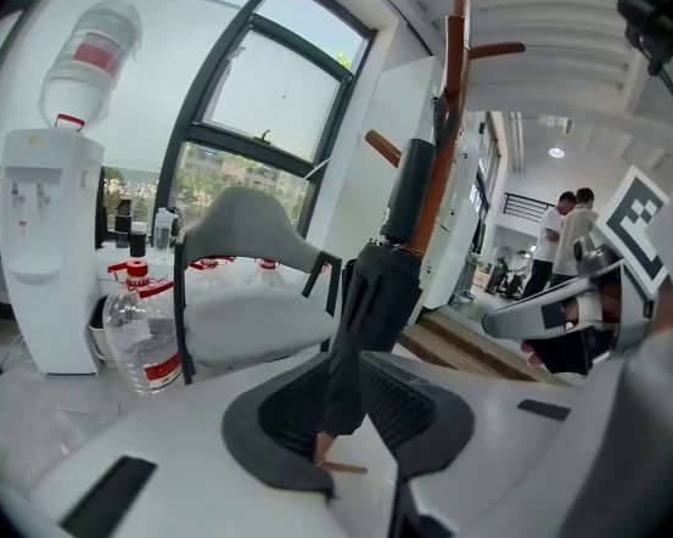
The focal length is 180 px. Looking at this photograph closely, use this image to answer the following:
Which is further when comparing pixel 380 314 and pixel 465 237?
pixel 465 237

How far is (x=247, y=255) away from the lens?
67.3 centimetres

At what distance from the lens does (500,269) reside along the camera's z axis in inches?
163.37

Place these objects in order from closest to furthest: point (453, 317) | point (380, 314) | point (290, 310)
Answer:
point (380, 314) < point (290, 310) < point (453, 317)

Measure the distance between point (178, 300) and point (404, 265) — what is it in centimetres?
43.8

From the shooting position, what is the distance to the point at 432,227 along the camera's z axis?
7.06 inches

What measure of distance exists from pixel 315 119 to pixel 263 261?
41.66 inches

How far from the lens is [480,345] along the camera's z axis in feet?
3.938

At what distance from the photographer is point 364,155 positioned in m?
0.941

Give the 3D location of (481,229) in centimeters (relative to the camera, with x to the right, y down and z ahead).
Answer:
(240.8, -65.5, 255.7)

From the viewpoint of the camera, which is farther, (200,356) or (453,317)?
(453,317)

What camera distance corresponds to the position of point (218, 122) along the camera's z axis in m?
0.778

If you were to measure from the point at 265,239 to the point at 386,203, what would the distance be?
1.812 ft

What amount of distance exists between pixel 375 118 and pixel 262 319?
1.183 metres

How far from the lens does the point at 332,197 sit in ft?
3.678

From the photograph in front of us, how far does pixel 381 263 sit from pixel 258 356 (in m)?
0.370

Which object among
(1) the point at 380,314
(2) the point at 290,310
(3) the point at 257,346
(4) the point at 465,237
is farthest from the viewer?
(4) the point at 465,237

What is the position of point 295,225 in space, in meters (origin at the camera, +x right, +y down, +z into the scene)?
(-0.311, -0.324, 1.348)

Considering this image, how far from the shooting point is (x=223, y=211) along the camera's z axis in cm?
56.8

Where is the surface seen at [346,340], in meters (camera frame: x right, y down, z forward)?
(0.009, 0.065, 0.161)

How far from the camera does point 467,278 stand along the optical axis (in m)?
2.196

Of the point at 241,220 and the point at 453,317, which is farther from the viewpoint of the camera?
the point at 453,317

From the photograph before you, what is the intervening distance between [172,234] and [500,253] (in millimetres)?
7051
